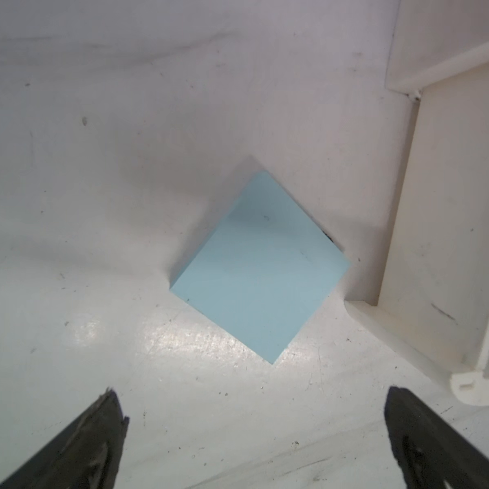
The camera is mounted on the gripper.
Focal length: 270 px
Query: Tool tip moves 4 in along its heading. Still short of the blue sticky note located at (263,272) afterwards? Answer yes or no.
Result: No.
